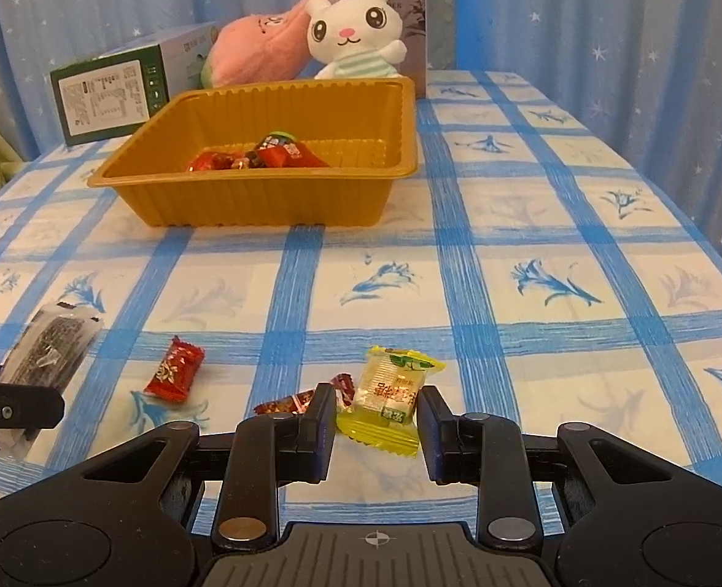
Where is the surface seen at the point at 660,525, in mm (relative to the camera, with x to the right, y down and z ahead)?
(43, 34, 50)

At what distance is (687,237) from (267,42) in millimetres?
587

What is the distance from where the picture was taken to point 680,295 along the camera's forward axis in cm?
28.0

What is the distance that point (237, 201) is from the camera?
350mm

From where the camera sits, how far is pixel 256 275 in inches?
12.90

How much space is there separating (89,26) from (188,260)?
100.9 centimetres

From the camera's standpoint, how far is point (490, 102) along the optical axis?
594 millimetres

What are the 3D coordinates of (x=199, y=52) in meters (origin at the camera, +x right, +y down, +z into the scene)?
(-0.267, -0.390, 0.643)

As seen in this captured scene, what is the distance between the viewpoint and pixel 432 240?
0.348 m

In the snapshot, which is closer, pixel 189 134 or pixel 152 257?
pixel 152 257

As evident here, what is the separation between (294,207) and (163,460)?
295 mm

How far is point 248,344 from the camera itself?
277 millimetres

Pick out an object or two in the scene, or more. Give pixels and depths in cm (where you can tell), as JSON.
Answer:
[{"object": "patterned candy", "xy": [295, 401]}, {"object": "yellow wrapped candy", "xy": [389, 393], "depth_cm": 14.8}]

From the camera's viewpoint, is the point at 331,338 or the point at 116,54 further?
the point at 116,54

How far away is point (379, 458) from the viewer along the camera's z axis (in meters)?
0.213

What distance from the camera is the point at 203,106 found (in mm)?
475

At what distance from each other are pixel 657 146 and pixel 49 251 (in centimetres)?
96.8

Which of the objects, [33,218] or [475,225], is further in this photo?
[33,218]
